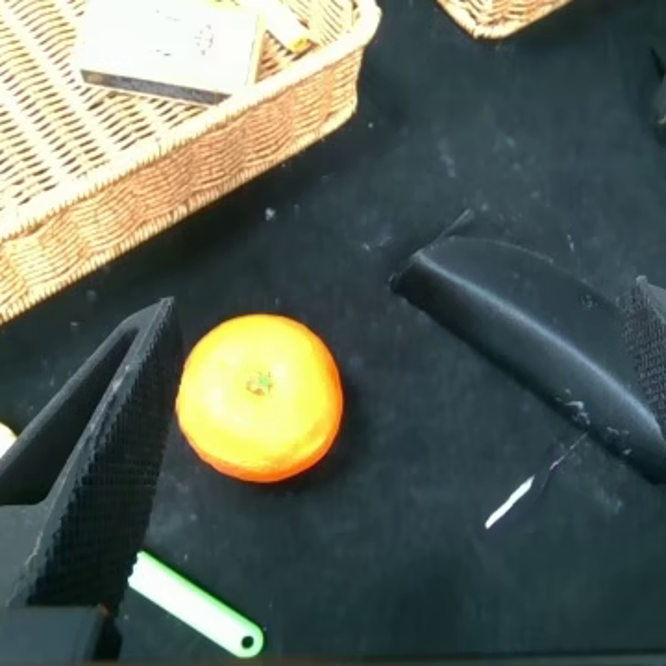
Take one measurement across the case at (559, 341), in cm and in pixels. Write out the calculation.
Physical size ≈ 6.0 cm
Edges: (528, 386), (594, 294)
Apparent size = sqrt((594 - 528)^2 + (386 - 294)^2) = 113 px
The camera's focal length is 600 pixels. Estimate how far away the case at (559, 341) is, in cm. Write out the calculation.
Depth = focal length * physical size / apparent size = 600 * 6.0 / 113 = 31.9 cm
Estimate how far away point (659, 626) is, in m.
0.289
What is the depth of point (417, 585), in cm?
28.0
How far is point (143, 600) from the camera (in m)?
0.261
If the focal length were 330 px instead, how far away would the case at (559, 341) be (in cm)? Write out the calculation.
Depth = focal length * physical size / apparent size = 330 * 6.0 / 113 = 17.5 cm
